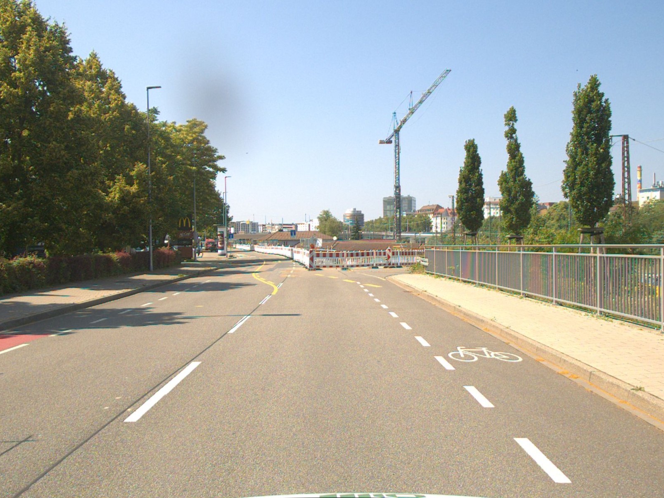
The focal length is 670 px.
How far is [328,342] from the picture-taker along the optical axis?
10.7 meters

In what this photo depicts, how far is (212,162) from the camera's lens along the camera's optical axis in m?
70.6

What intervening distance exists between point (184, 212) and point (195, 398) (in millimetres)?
60390

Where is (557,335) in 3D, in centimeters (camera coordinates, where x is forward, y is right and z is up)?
(1045, 353, -129)

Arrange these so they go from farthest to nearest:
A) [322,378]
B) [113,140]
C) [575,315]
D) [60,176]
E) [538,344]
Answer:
[113,140] → [60,176] → [575,315] → [538,344] → [322,378]

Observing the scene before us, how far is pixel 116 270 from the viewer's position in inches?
1261

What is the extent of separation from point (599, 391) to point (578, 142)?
39.5 feet

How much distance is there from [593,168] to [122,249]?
90.2 feet

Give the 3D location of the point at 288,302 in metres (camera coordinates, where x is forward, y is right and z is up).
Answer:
(18.29, -1.19, -1.39)

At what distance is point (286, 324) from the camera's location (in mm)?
13223

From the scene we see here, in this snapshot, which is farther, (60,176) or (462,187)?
(462,187)

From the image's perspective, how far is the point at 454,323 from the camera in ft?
44.1

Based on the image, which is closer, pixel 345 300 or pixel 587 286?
pixel 587 286

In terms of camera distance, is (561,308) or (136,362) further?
(561,308)

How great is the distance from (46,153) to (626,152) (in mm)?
47598

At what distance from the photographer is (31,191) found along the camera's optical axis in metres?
25.5

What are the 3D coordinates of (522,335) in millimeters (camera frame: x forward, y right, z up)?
(10850, 3086, -1329)

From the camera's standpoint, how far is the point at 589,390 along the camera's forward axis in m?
7.23

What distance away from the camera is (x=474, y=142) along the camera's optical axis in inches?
1263

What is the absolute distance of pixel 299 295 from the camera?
20.6m

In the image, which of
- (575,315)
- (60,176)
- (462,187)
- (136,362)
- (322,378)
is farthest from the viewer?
(462,187)

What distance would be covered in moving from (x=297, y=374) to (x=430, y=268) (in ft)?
77.7

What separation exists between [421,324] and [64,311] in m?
9.05
